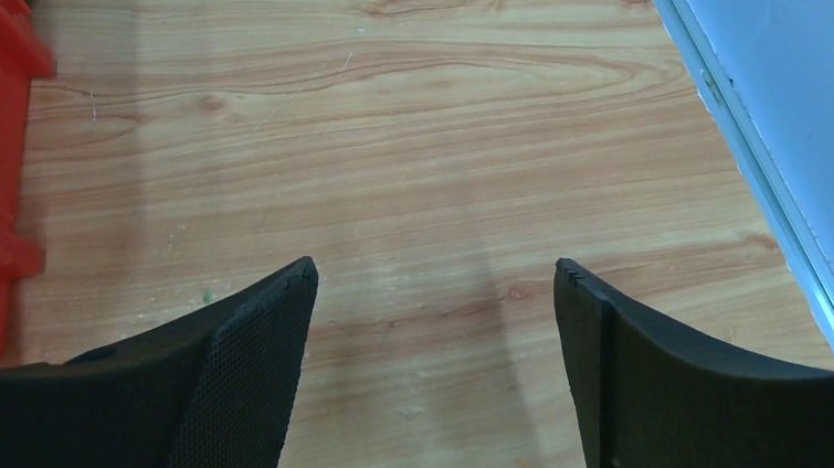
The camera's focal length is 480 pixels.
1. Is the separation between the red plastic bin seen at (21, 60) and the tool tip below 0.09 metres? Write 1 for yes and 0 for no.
0
